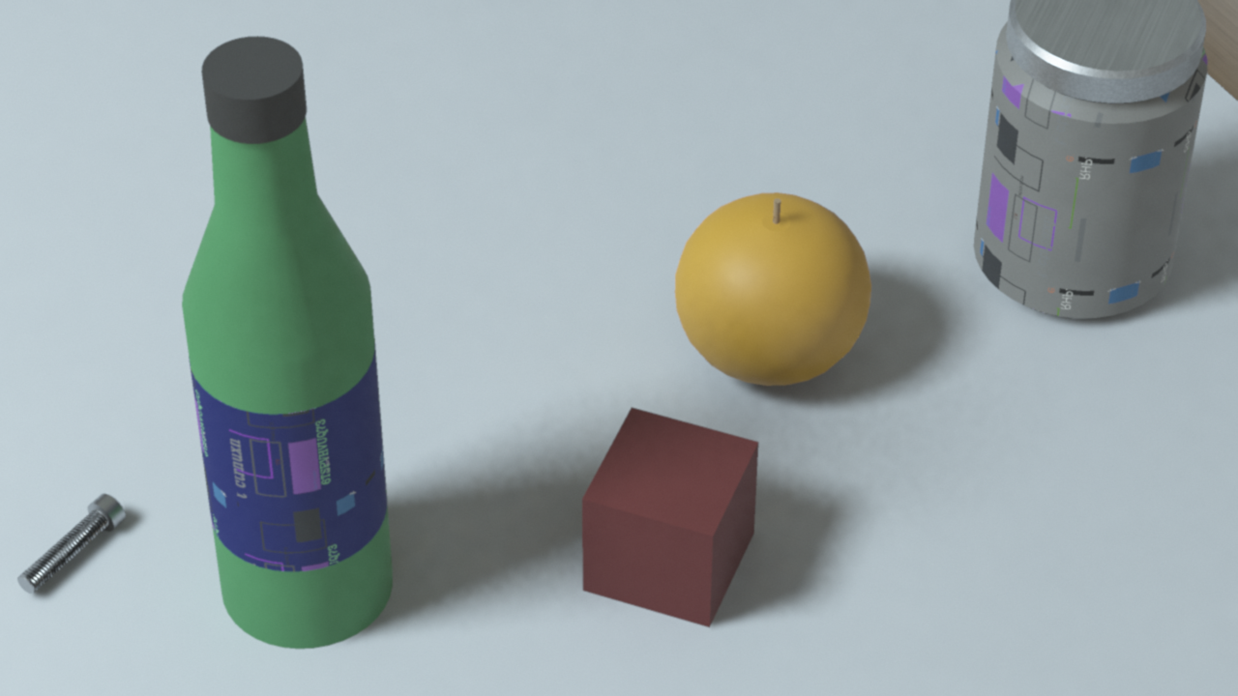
[INFO] deeper object, the point at [684, 264] vs the bottle at pixel [283, 369]: The point at [684, 264].
[INFO] deeper object, the bolt at pixel [73, 541] vs the point at [169, 152]: The point at [169, 152].
[INFO] deeper object, the point at [291, 427] vs the point at [1094, 311]: The point at [1094, 311].
[INFO] deeper object, the point at [488, 165] vs the point at [260, 639]: The point at [488, 165].
[INFO] range the cube at pixel [669, 516] to the bottle at pixel [283, 369]: 0.151 meters.
[INFO] camera depth of the jar at pixel [1089, 151]: 1.075 meters.
[INFO] the cube at pixel [669, 516] depth value: 1.003 meters.
